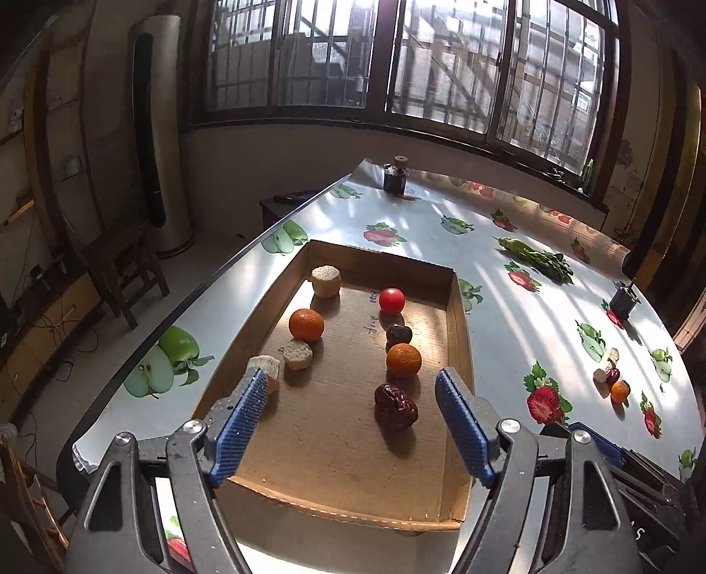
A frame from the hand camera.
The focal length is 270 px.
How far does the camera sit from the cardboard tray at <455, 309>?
300 millimetres
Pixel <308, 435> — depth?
196 millimetres
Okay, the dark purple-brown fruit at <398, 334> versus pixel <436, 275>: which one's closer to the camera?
the dark purple-brown fruit at <398, 334>
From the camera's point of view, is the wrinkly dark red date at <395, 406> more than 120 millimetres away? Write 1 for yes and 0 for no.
1
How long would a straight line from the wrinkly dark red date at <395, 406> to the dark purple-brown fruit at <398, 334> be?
82 millimetres
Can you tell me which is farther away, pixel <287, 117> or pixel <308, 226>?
pixel <287, 117>
